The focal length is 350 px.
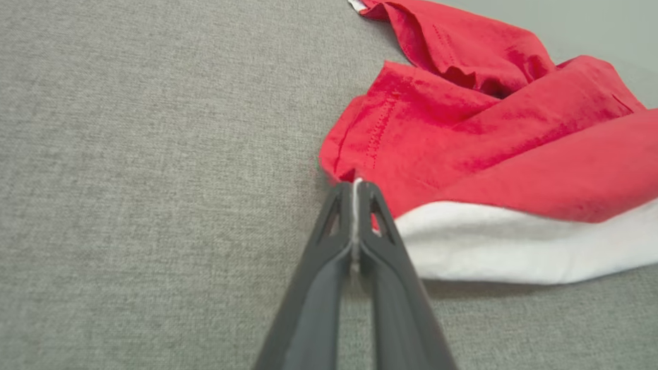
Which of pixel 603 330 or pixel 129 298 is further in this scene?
pixel 603 330

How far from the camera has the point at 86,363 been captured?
99 mm

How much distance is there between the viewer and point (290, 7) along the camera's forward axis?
238 millimetres

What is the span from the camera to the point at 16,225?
11.2 centimetres

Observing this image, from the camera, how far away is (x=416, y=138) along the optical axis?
7.06 inches

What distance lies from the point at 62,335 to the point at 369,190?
0.320ft

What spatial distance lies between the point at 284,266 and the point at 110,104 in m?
0.102

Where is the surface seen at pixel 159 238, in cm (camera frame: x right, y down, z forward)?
(-5.9, 1.8, 12.2)

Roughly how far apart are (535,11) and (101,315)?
873 millimetres

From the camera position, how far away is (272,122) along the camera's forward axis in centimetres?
16.5

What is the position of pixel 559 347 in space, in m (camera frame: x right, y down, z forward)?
(0.097, 0.068, 0.140)

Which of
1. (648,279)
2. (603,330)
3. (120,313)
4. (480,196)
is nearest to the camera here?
(120,313)

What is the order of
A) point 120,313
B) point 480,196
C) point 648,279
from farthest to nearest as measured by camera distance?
point 648,279 > point 480,196 > point 120,313

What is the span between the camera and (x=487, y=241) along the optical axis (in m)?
0.130

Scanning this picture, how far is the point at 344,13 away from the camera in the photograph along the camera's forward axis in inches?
10.04

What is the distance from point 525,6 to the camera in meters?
0.682

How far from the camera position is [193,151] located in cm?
14.5

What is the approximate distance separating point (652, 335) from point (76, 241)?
24.8cm

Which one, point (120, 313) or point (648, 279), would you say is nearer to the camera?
point (120, 313)

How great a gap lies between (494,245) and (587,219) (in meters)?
0.047

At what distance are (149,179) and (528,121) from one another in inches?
7.45

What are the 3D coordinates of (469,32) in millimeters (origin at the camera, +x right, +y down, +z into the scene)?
(104, -114, 248)
